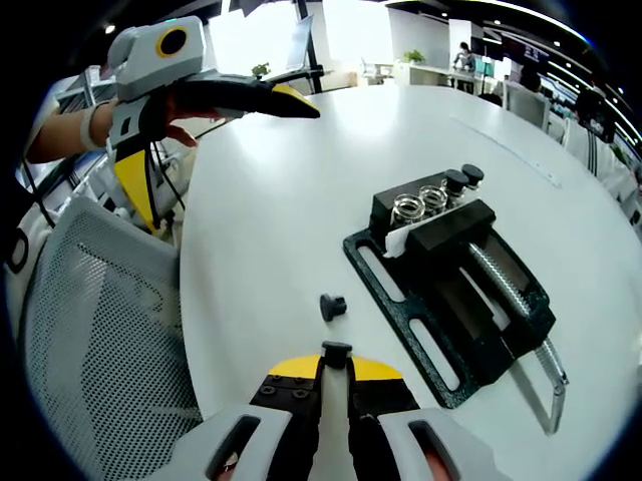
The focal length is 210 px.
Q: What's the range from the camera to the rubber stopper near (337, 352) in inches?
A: about 4.6 inches
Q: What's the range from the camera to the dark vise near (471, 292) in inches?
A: about 4.5 inches
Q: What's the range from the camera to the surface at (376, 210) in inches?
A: about 6.0 inches
